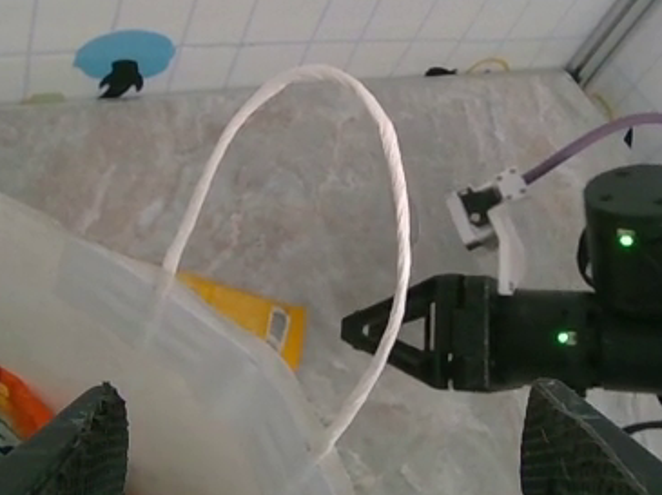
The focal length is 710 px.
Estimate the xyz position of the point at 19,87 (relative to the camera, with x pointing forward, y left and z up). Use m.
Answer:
(0.594, 0.269, 0.137)

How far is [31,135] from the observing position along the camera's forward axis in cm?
56.9

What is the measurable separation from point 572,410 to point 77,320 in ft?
0.74

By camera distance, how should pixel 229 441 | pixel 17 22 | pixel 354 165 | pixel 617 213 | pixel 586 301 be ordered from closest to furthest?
pixel 229 441, pixel 617 213, pixel 586 301, pixel 17 22, pixel 354 165

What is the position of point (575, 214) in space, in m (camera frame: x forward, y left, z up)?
(0.757, -0.259, 0.035)

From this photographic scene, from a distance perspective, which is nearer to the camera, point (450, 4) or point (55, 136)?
point (55, 136)

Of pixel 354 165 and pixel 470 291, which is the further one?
pixel 354 165

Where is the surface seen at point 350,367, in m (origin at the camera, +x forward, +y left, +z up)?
(0.553, -0.015, -0.090)

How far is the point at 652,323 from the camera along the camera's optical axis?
383 mm

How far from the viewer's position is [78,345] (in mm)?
284

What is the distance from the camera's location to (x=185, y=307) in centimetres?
24.1

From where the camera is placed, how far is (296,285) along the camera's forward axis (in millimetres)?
578

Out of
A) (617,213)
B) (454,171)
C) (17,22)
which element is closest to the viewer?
(617,213)

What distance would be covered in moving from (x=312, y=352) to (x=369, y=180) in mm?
198

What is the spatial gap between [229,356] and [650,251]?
22.1 centimetres

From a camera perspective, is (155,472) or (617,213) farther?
(617,213)

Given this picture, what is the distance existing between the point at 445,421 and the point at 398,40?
0.41 metres

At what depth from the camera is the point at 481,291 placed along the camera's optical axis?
40.6 cm

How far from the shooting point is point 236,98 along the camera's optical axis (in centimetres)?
67.7

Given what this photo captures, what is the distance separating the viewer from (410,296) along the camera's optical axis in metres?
0.44

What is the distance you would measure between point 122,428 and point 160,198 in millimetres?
500

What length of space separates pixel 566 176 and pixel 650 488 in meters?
0.77

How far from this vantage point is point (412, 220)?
0.67m
